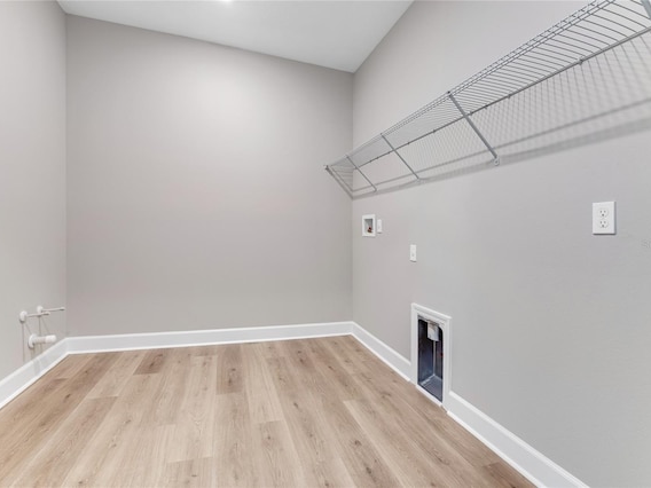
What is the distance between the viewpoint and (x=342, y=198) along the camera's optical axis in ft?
10.7

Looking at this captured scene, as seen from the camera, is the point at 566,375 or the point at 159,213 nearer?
the point at 566,375

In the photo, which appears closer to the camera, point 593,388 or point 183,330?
point 593,388

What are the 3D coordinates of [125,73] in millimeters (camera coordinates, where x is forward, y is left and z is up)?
(2606, 1730, 1471)

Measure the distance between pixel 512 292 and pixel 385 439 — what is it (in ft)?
3.16

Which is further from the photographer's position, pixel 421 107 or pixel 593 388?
pixel 421 107

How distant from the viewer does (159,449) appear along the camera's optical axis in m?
1.45

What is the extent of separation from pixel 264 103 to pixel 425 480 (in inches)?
121

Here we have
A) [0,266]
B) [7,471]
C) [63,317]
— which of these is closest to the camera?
[7,471]

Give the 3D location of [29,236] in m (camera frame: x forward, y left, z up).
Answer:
(2.03, 2.02, 0.05)

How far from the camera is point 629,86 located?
1.05 meters

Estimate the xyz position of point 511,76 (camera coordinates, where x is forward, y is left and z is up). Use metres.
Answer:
(1.44, -0.85, 0.77)

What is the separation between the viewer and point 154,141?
268 centimetres

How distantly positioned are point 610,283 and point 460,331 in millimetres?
803

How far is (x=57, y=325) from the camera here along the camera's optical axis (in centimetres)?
242

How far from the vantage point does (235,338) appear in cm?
291

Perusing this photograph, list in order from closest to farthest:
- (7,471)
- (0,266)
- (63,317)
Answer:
(7,471)
(0,266)
(63,317)

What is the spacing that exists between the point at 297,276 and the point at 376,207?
3.45ft

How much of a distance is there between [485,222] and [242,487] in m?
1.65

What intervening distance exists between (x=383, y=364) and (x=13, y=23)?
3.44 meters

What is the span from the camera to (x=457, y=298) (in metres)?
1.79

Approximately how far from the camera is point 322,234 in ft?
10.5

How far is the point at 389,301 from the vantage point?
2.55m
